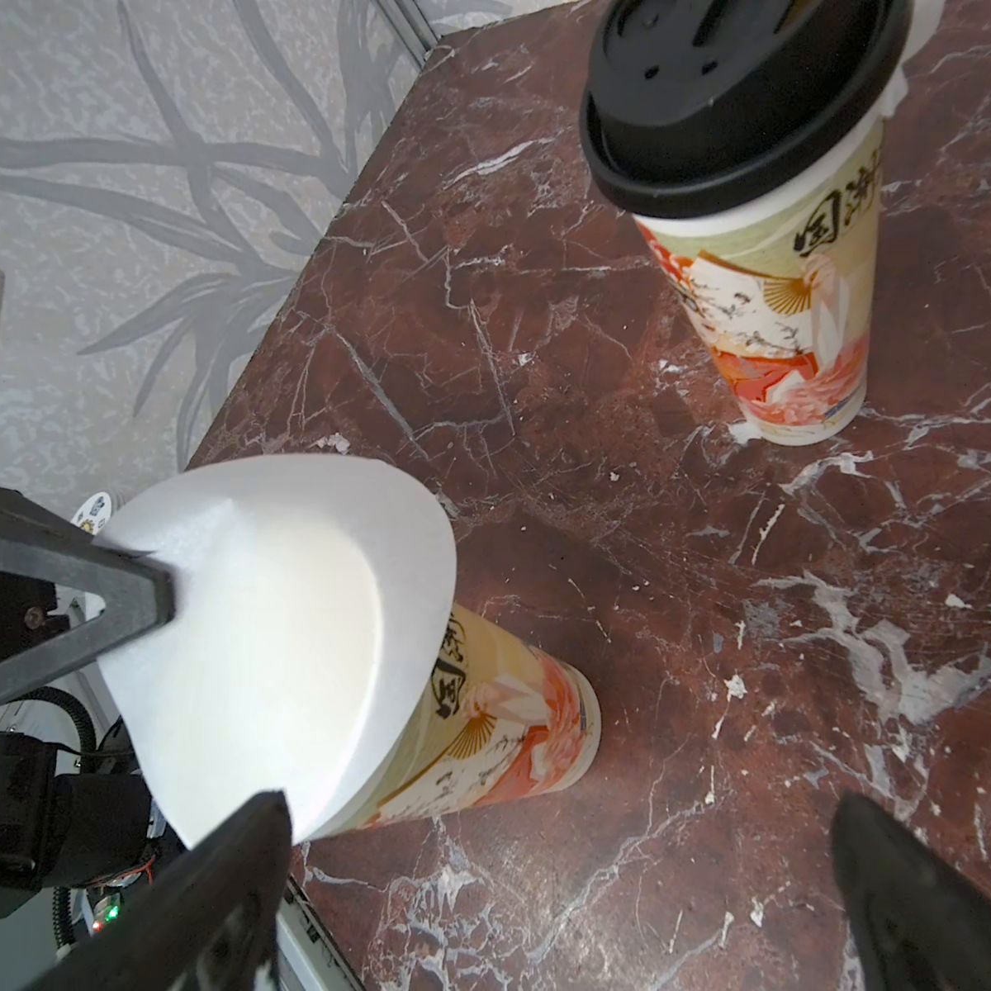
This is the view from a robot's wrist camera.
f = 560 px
Operator: which direction should the robot hand go, and how much, to face the black lid at 725,91 straight on
Use centimeters.
Robot: 3.9 cm to the right and 11.0 cm up
Operator: how far is the black lid at 725,91 in front of gripper along the direction its pointing
Use centimeters.
Robot: 9.6 cm
